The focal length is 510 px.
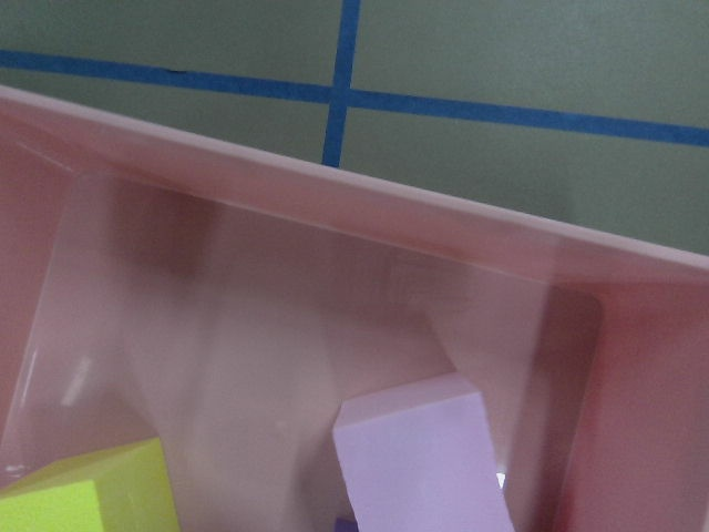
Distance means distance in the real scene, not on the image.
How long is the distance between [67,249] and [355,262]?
163 mm

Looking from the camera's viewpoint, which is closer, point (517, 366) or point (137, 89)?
point (517, 366)

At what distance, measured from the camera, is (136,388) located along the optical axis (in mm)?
280

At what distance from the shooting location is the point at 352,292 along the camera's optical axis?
0.276 meters

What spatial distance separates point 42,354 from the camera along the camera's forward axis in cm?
28.5

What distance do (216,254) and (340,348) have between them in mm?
86

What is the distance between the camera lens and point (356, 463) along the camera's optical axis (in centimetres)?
21.2

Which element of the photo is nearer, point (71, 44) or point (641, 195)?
point (641, 195)

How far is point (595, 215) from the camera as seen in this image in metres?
0.273

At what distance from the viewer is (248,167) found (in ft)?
0.639

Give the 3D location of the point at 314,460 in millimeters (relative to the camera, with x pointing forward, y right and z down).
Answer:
(272, -22, 105)

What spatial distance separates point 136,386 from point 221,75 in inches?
7.07

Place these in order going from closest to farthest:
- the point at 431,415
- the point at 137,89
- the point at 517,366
the point at 431,415
the point at 517,366
the point at 137,89

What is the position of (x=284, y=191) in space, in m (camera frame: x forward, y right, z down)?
(0.221, -0.030, -0.031)

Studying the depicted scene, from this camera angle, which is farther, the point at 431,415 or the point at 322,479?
the point at 322,479

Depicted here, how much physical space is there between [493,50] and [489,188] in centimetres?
7.7

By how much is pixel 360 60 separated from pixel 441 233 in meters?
0.124

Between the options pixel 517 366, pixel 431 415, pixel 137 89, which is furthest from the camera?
pixel 137 89

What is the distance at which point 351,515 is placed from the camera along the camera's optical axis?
269 mm

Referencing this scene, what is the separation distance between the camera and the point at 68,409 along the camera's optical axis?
282 mm

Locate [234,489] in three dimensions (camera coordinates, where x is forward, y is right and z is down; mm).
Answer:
(274, -65, 121)

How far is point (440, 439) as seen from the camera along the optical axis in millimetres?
210
